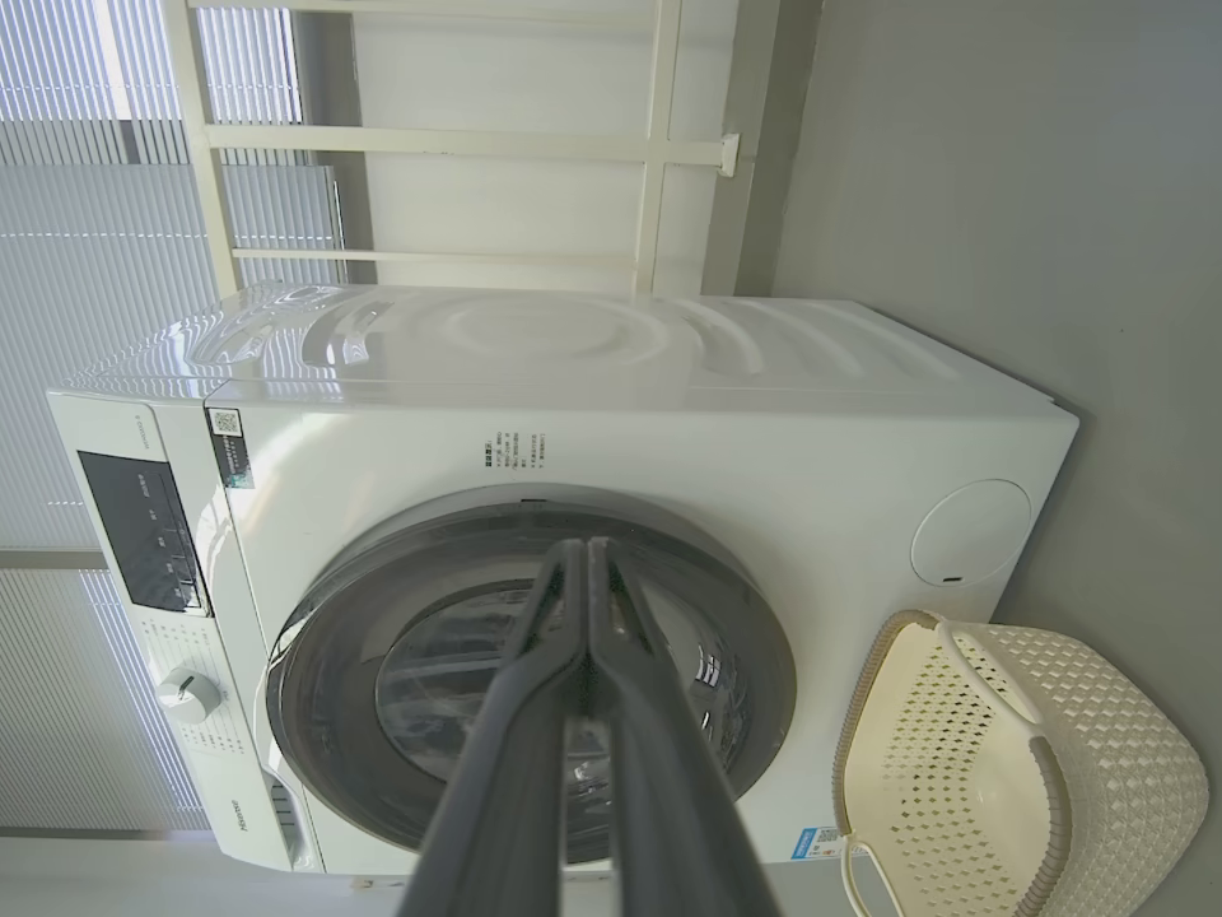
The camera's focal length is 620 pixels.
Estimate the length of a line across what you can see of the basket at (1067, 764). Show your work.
Physical span ≈ 28.6 cm
Opposite edges: (835, 764), (1200, 764)
Span in the image = 1200 - 835 = 365 px
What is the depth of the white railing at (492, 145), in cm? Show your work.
Physical span ≈ 83.8 cm
Opposite edges: (188, 148), (737, 143)
Span in the image = sqrt((737 - 188)^2 + (148 - 143)^2) = 549 px
Distance = focal length * physical span / span in the image = 620 * 83.8 / 549 = 94.6 cm
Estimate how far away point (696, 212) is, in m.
1.11
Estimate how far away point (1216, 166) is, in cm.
36.9
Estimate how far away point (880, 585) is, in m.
0.52
